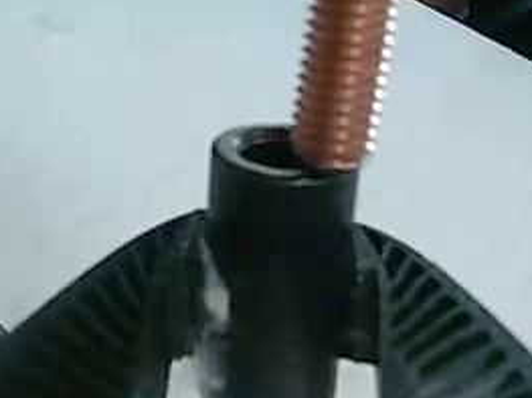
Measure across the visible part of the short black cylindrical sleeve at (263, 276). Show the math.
Real span: about 2.1 cm
Edge pixels: (202, 269), (356, 289)
Apparent span = sqrt((356 - 202)^2 + (289 - 269)^2) = 155 px
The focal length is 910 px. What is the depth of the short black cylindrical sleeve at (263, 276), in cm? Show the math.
Distance from the camera = focal length * real span / apparent span = 910 * 2.1 / 155 = 12.3 cm
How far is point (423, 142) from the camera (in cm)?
39.5
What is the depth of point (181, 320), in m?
0.12
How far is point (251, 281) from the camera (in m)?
0.12
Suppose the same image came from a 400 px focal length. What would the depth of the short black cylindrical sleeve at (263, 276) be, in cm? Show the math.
Distance from the camera = focal length * real span / apparent span = 400 * 2.1 / 155 = 5.4 cm
